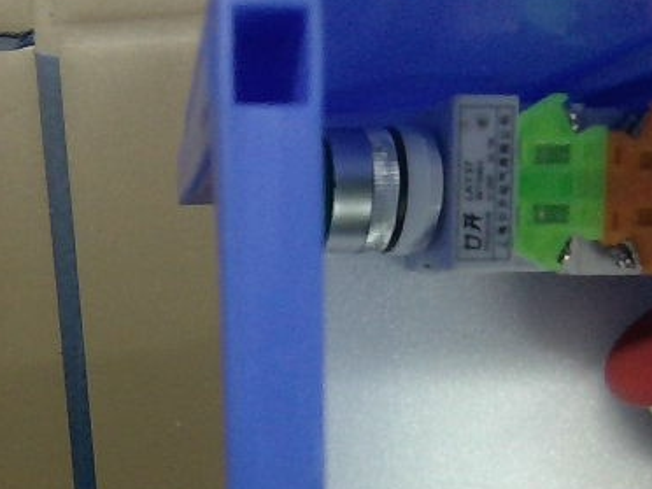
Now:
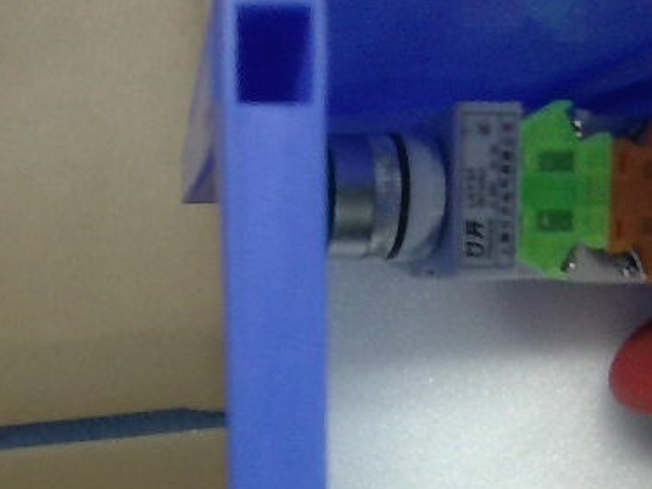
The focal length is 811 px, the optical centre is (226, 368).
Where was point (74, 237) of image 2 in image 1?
out of view
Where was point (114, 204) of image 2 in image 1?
out of view
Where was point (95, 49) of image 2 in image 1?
out of view
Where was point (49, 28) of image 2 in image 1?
out of view
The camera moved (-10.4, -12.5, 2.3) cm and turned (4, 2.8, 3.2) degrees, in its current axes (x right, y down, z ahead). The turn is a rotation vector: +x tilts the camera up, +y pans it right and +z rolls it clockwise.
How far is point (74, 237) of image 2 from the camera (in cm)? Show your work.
Match in image 1: out of view, so can't triangulate
Depth ~ 31.5 cm
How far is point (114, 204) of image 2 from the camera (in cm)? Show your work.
Match in image 1: out of view, so can't triangulate
Depth ~ 31.4 cm
